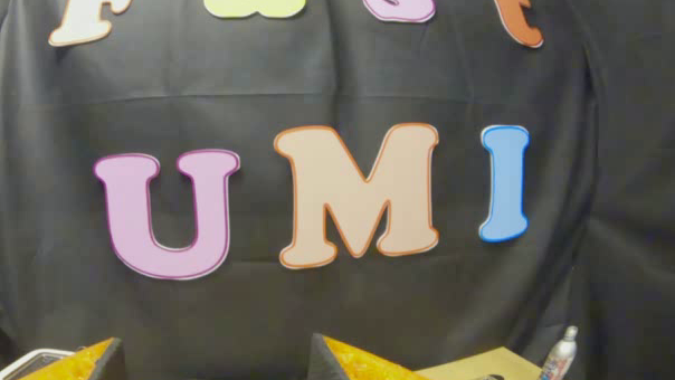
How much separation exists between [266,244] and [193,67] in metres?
0.437

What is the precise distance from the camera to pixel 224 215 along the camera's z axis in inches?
26.82

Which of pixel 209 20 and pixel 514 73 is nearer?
pixel 209 20

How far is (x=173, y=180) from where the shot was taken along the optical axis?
2.156 feet

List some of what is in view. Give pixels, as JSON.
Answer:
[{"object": "small bottle", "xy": [555, 364]}]

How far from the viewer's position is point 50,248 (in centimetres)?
58.8

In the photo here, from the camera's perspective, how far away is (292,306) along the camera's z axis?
72.1 cm

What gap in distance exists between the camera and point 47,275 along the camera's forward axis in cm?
58.4

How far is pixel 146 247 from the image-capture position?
64.6 centimetres

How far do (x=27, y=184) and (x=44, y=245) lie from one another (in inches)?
6.30

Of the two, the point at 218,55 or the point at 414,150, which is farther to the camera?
the point at 414,150

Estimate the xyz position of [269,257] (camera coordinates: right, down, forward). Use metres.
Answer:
(-0.130, 0.154, 0.706)

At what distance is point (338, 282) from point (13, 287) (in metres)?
0.740

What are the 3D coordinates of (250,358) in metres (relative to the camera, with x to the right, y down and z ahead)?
(-0.164, 0.419, 0.702)

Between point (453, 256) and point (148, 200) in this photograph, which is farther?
point (453, 256)

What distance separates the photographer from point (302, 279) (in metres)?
0.725

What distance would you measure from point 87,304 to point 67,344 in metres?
0.149

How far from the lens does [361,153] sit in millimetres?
745
